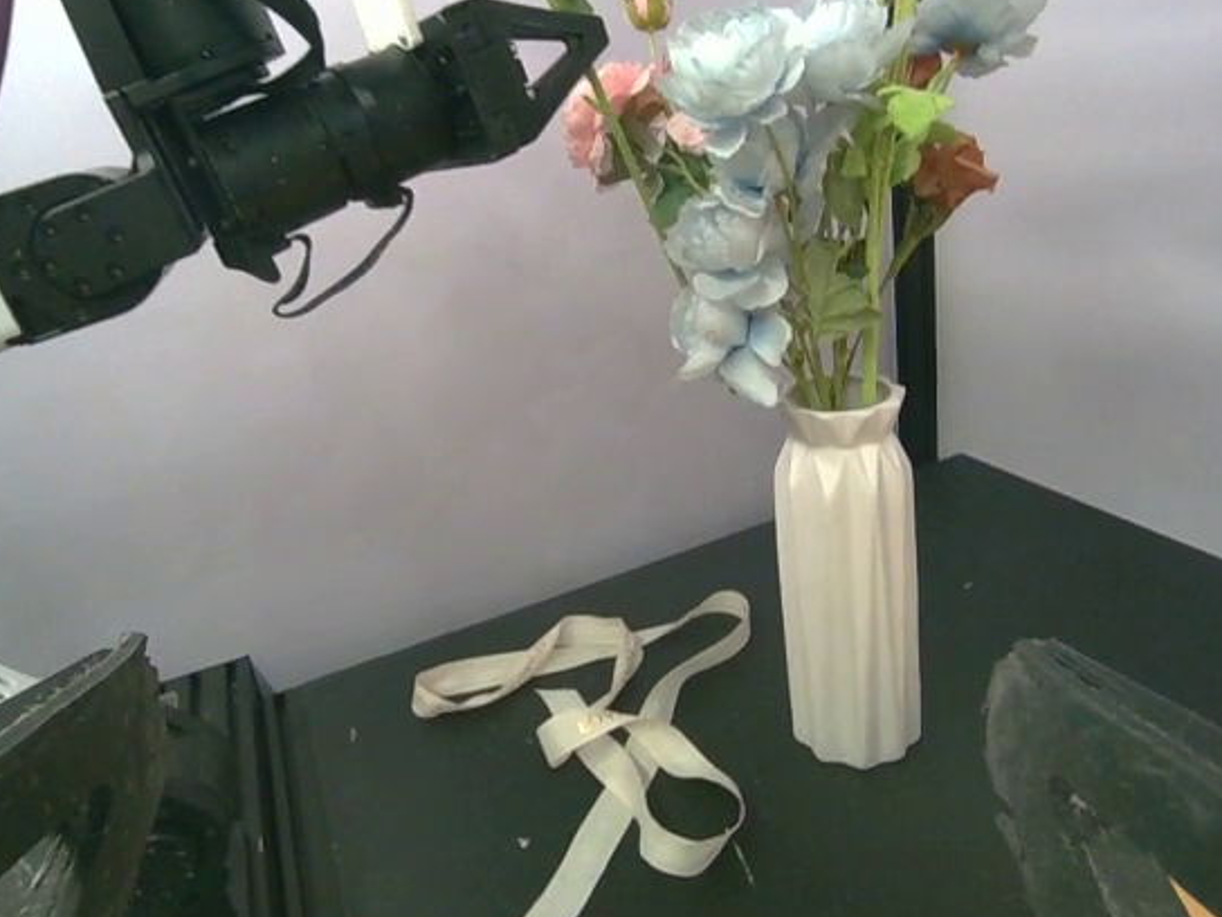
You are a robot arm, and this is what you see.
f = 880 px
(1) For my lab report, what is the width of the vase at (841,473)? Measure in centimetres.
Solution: 8
